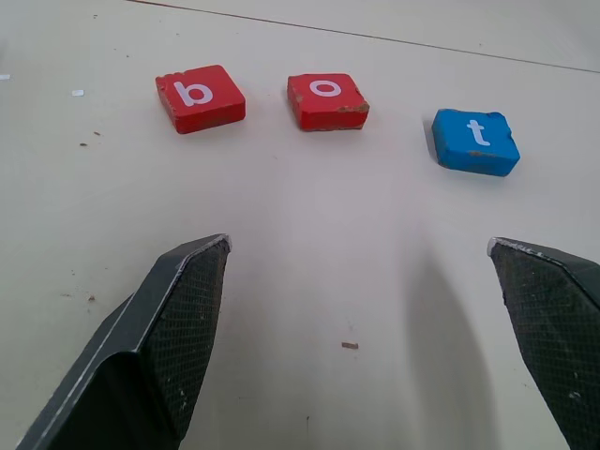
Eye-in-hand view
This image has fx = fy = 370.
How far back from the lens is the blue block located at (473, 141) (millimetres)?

Its depth is about 156mm.

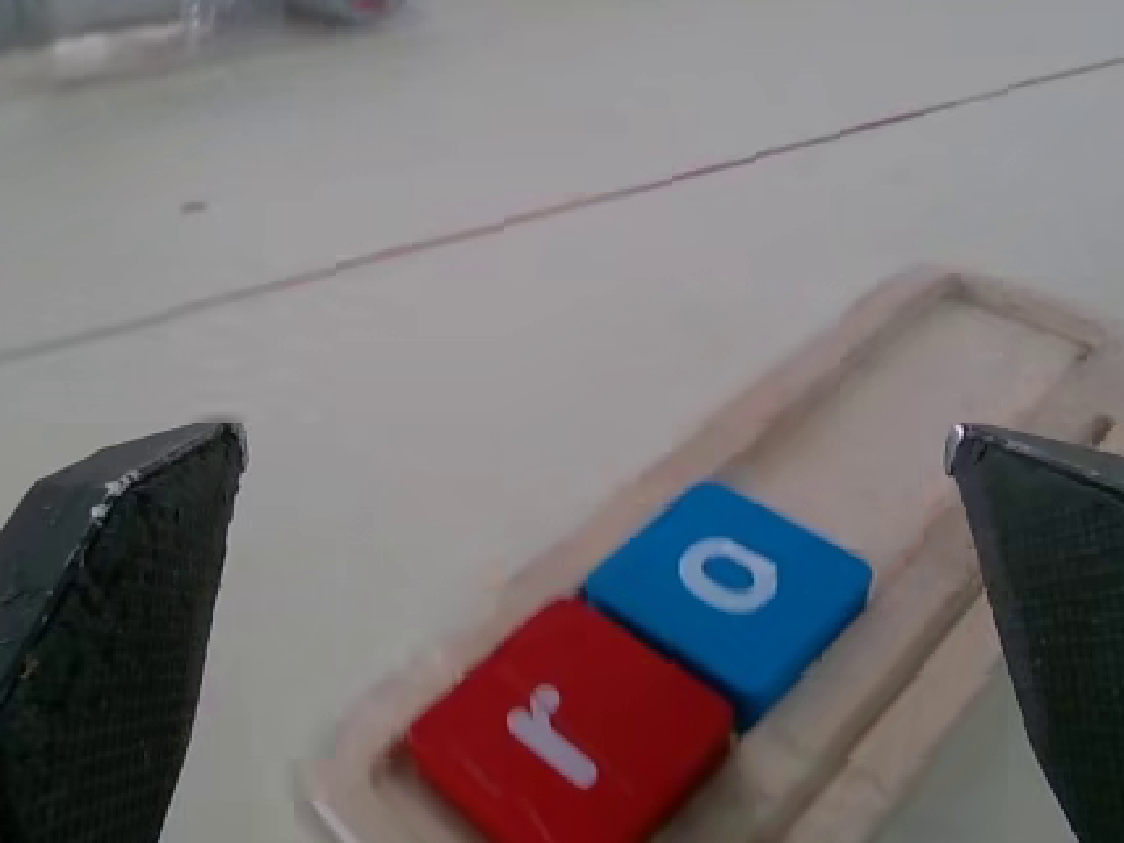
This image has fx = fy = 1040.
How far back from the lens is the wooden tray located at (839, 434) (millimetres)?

Its depth is about 173mm.

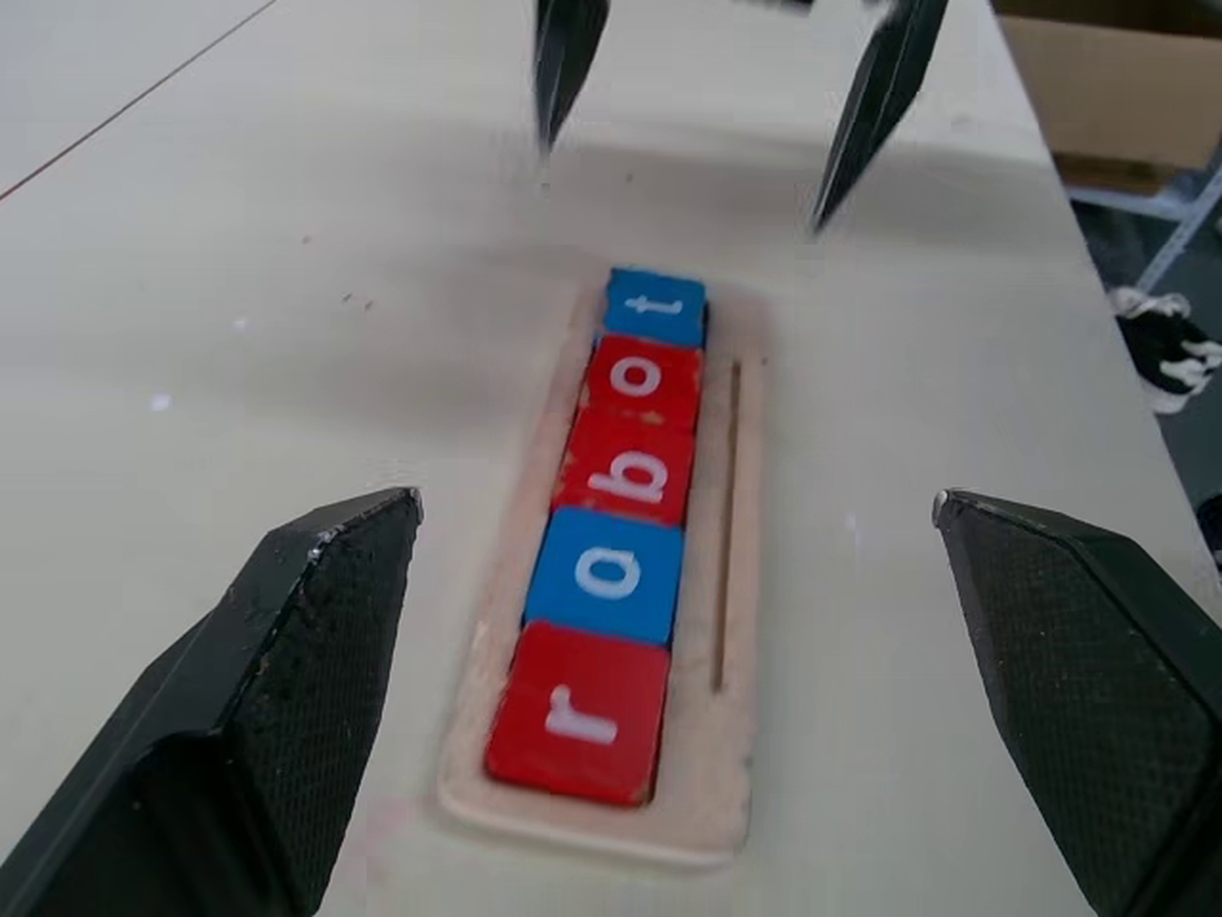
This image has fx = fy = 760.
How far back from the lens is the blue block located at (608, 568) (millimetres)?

Its depth is about 168mm.

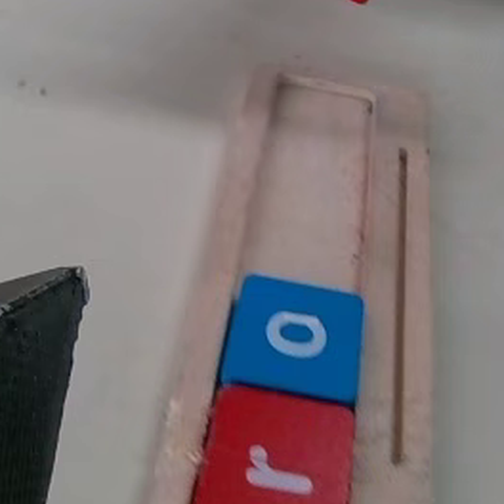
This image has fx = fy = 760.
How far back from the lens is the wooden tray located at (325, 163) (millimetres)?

Its depth is about 224mm.

